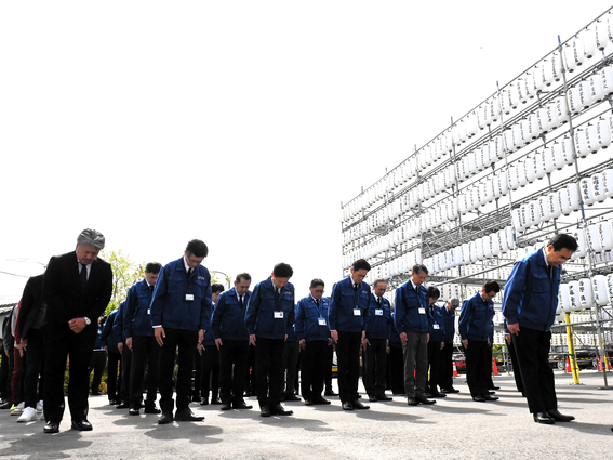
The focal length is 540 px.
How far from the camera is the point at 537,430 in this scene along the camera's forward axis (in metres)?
4.15

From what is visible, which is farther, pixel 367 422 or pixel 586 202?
pixel 586 202

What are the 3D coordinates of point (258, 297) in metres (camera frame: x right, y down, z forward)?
(-0.56, 0.80, 6.48)

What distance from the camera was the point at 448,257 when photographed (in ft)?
73.0

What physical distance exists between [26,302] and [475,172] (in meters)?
18.0

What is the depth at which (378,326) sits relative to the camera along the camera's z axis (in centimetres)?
830

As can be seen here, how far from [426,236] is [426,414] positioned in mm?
20583

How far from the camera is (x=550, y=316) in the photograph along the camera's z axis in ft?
16.5

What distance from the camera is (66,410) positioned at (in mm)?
7959

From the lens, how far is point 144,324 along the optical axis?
7.03 metres

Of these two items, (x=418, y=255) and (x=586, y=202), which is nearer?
(x=586, y=202)

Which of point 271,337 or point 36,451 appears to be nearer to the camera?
point 36,451

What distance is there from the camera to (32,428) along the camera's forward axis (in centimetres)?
522

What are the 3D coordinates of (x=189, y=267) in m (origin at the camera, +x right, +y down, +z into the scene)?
(-1.22, 0.40, 5.72)

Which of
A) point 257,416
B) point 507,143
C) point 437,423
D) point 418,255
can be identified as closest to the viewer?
point 437,423

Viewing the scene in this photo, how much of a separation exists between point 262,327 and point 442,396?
3.93 m

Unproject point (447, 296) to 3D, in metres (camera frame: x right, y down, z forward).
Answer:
(6.30, 2.95, 24.27)

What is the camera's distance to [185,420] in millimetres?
5529

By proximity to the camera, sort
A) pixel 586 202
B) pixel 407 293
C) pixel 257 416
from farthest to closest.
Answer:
pixel 586 202
pixel 407 293
pixel 257 416

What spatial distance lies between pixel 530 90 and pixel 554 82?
840 mm

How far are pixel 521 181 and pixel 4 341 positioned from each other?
1523 centimetres

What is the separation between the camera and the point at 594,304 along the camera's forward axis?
14.9 metres

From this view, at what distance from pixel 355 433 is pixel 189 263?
251cm
